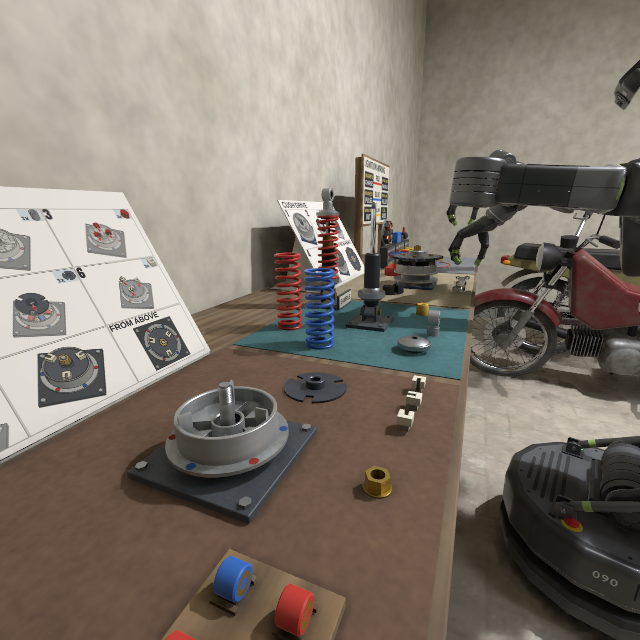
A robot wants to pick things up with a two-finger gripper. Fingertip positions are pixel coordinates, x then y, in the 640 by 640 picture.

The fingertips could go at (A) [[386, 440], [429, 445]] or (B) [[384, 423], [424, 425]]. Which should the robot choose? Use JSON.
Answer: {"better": "B", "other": "misses"}

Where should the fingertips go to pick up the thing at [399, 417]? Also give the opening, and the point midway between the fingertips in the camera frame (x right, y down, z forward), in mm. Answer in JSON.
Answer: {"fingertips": [[386, 421], [423, 429]], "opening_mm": 40, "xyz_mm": [92, 115, 393]}

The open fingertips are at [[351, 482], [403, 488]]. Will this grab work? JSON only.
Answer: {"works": true}

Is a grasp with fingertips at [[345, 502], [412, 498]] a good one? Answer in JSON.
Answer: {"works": false, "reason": "slips"}

